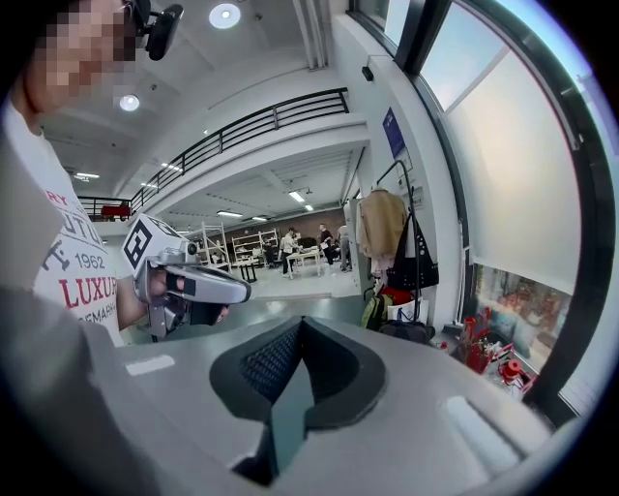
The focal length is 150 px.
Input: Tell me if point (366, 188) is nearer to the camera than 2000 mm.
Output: No
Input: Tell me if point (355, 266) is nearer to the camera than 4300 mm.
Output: Yes
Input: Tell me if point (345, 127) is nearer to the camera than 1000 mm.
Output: No
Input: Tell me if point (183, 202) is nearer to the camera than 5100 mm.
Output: Yes
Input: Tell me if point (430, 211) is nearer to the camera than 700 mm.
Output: No
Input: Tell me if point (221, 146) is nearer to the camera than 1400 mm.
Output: No
